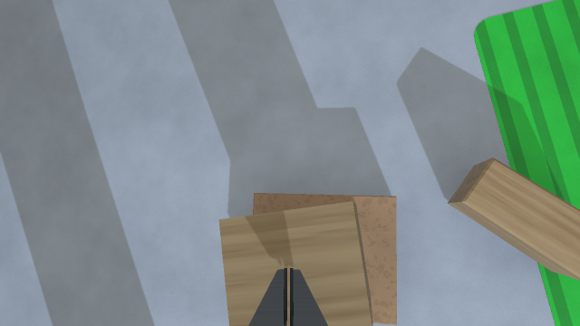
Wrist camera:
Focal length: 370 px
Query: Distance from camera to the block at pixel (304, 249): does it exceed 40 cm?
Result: No.
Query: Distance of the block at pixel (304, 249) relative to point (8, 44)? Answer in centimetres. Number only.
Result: 36.8
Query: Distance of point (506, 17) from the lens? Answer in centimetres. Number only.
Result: 27.1
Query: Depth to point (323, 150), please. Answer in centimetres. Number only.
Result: 28.5
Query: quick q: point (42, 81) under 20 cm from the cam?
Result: No.
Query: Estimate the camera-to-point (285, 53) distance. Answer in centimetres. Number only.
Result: 30.1
